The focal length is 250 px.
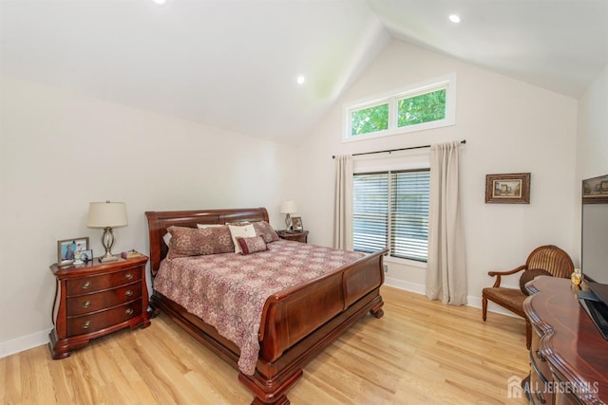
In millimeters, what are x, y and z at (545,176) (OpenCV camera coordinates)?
(2833, -301, 2898)

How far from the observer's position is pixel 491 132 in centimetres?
321

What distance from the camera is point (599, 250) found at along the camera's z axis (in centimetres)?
151

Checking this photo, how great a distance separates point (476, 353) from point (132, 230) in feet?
13.2

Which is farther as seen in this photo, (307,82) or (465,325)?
(307,82)

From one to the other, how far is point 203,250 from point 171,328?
0.90 m

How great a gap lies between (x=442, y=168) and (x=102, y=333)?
446 centimetres

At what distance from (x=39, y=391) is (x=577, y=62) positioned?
198 inches

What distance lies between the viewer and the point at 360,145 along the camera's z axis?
14.5 ft

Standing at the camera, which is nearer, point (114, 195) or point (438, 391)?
point (438, 391)

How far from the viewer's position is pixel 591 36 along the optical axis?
1.73 metres

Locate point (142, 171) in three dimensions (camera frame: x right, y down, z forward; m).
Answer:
(-2.09, -0.40, 3.19)

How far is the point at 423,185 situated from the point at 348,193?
1.25 m

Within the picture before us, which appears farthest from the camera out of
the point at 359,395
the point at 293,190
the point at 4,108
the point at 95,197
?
the point at 293,190

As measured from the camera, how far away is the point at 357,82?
4.47 meters

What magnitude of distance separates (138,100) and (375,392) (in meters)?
3.92

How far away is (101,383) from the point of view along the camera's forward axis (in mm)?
1961

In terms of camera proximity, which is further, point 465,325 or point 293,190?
point 293,190

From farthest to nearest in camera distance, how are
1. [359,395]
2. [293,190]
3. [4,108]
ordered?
[293,190] → [4,108] → [359,395]

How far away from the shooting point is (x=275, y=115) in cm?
425

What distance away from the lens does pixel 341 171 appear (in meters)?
4.53

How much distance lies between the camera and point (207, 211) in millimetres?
3684

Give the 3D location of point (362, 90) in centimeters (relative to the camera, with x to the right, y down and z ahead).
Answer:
(104, -200, 441)
